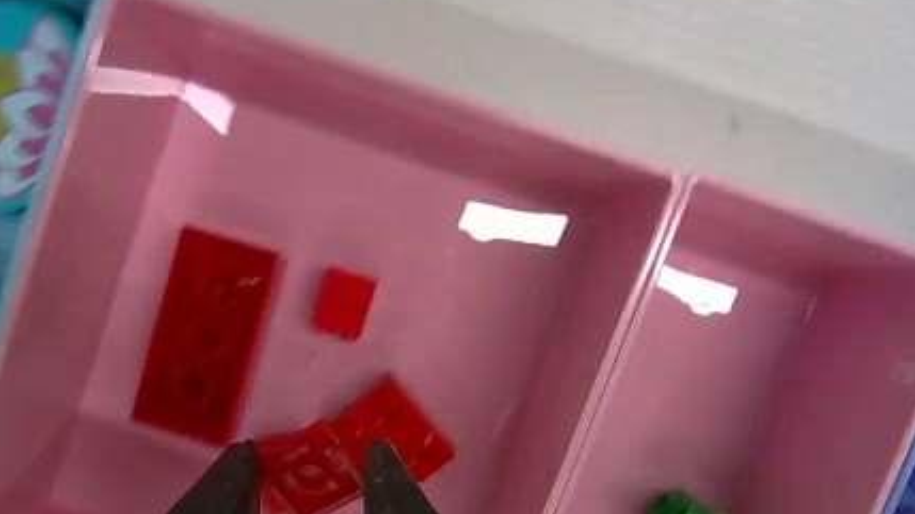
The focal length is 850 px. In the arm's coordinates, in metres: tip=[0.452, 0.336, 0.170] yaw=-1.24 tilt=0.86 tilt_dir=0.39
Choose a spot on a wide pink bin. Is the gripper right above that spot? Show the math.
Wide pink bin: at (512, 239)
Going straight down, the gripper lands at: (313, 460)
Gap right in the picture ≈ 0.051 m
Gap up in the picture ≈ 0.052 m
Picture right, in the arm's axes = (cos(yaw), sin(yaw)) = (cos(-1.24), sin(-1.24)) = (0.325, -0.946)
Picture up, in the arm's axes = (-sin(yaw), cos(yaw)) = (0.946, 0.325)
Move = gap right × picture right + gap up × picture up = 0.051 × (0.325, -0.946) + 0.052 × (0.946, 0.325) = (0.066, -0.031) m
Goal = tip + move = (0.452, 0.336) + (0.066, -0.031) = (0.518, 0.305) m
Distance to move = √(0.066² + (-0.031)²) = 0.073 m
Lined up (within 0.02 m)? 0.073 ≥ 0.02, so no
